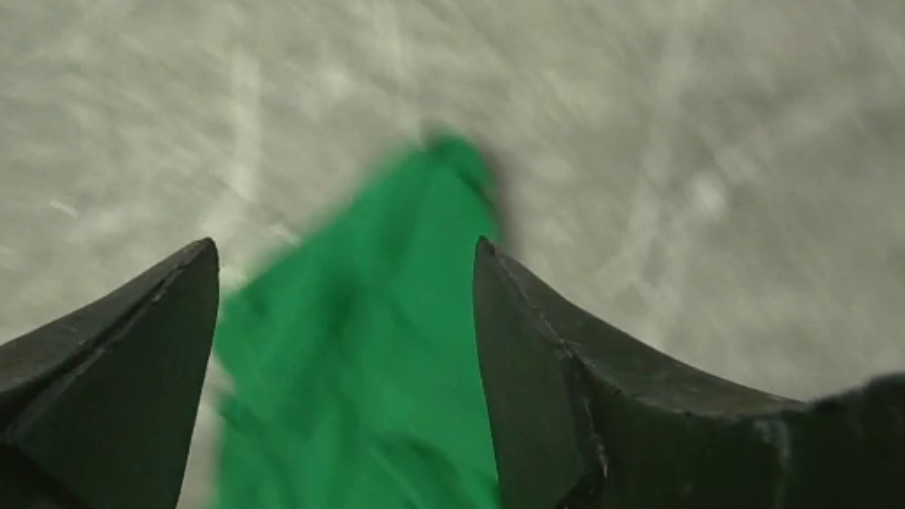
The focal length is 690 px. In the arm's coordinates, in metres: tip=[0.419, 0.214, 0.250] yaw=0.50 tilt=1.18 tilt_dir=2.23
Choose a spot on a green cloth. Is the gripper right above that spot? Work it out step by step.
Green cloth: at (358, 494)
Going straight down, the gripper lands at: (527, 323)
Offset right in the image ≈ -0.094 m
Offset up in the image ≈ -0.088 m
Image right, in the arm's axes = (cos(yaw), sin(yaw)) = (cos(0.50), sin(0.50)) = (0.878, 0.479)
Image up, in the arm's axes = (-sin(yaw), cos(yaw)) = (-0.479, 0.878)
Move = offset right × image right + offset up × image up = -0.094 × (0.878, 0.479) + (-0.088) × (-0.479, 0.878) = (-0.040, -0.122) m
Target = tip + move = (0.419, 0.214) + (-0.040, -0.122) = (0.379, 0.092) m
Length of the move = √((-0.040)² + (-0.122)²) = 0.128 m
Lined up (within 0.02 m)? 0.128 ≥ 0.02, so no
